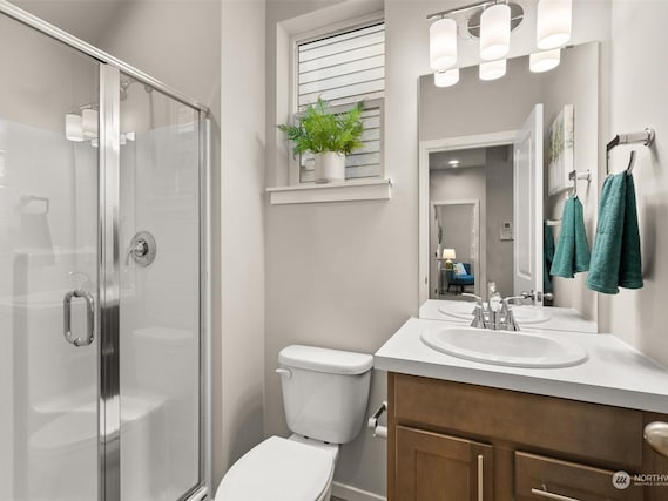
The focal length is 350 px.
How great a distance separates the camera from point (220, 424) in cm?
156

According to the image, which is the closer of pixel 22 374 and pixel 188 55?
pixel 22 374

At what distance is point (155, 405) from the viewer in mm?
1469

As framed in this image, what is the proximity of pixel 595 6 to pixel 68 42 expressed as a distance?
1.86 meters

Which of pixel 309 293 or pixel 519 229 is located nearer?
pixel 519 229

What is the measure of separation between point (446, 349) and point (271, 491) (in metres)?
0.74

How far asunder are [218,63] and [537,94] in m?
1.32

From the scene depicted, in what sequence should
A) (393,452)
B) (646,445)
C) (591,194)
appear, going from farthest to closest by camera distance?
1. (591,194)
2. (393,452)
3. (646,445)

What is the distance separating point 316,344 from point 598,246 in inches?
47.8

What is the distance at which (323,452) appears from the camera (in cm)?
139

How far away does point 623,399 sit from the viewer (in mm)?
852

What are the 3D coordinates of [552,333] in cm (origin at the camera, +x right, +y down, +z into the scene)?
(83, 32, 137)

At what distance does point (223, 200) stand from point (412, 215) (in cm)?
85

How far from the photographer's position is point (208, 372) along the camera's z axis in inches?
62.0

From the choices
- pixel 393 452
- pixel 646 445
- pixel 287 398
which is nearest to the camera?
pixel 646 445

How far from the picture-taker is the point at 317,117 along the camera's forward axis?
5.43 feet

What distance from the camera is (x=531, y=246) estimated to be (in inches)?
57.0

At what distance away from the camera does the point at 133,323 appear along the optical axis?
139cm

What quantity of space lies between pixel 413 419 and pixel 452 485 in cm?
20

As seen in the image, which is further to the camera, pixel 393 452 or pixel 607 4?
pixel 607 4

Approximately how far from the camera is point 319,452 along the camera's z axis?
139cm

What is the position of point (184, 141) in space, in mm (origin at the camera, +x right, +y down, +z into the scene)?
(-651, -476, 1525)

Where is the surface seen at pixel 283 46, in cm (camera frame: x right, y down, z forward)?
(-27, -110, 190)
